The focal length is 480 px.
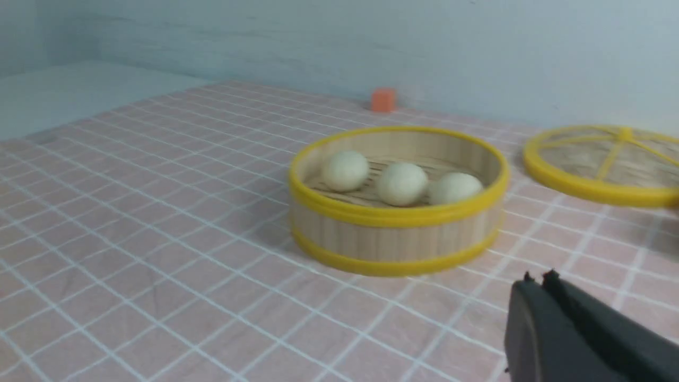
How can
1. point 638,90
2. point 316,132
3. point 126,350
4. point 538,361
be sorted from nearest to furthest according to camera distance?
point 538,361
point 126,350
point 638,90
point 316,132

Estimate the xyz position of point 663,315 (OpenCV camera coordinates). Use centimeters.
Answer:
(24.8, 9.2, 38.1)

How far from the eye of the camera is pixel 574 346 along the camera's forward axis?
84 millimetres

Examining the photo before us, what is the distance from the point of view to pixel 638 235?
0.484m

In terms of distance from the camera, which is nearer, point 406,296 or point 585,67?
point 406,296

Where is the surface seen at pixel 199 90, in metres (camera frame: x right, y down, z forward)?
(-0.340, -0.247, 1.094)

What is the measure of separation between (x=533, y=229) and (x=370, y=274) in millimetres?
188

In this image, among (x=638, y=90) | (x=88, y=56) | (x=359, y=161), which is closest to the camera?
(x=359, y=161)

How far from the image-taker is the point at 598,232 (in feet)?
1.616

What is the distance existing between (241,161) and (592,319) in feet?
2.151

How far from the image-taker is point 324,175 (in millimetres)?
535

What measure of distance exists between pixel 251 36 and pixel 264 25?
0.164ft

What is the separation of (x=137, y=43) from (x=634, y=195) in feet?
4.021

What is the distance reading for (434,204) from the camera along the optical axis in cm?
47.0

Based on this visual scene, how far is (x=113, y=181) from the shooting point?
667mm

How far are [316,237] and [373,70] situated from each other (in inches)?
21.15

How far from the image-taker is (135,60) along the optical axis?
51.78 inches

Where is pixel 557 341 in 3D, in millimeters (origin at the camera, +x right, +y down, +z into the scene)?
(37, 25, 85)

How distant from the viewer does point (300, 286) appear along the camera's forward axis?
17.08 inches

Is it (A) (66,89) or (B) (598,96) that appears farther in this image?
(A) (66,89)

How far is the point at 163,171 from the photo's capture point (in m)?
0.688

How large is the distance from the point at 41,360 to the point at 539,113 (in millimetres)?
716
